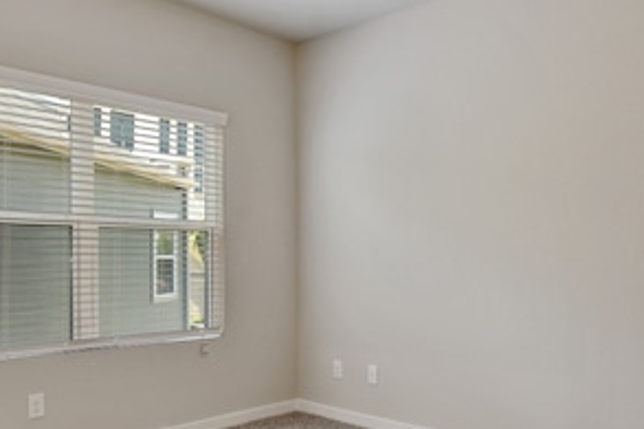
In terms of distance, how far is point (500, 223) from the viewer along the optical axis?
3345 millimetres

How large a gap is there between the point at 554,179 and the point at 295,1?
1.89 m

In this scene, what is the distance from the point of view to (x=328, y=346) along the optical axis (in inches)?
168

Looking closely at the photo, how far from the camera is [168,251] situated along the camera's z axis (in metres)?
3.84

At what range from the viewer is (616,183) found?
290cm

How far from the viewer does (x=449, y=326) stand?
356cm

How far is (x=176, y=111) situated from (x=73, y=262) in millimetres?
1090

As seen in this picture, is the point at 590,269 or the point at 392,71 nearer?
the point at 590,269

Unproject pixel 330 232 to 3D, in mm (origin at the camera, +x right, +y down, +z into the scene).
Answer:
(80, 128, 4280)

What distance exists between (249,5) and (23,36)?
1.30 meters

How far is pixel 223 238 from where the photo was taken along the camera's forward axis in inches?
160

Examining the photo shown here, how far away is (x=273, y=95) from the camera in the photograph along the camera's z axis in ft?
14.6

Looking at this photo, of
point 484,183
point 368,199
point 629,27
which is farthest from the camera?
point 368,199

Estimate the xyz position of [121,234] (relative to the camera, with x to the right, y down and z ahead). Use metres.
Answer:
(-1.14, 0.12, 3.63)

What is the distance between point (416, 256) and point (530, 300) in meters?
0.79

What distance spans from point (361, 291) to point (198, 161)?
1349mm

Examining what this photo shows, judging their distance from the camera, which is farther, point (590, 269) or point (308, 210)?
point (308, 210)

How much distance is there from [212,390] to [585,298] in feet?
7.71

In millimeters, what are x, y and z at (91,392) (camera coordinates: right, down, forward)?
(-1254, 985, 3432)

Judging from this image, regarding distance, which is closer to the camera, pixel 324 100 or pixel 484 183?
pixel 484 183

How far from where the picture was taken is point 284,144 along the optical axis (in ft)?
14.7

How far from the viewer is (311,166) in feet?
14.5

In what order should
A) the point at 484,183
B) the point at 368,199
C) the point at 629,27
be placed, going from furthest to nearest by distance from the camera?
the point at 368,199, the point at 484,183, the point at 629,27
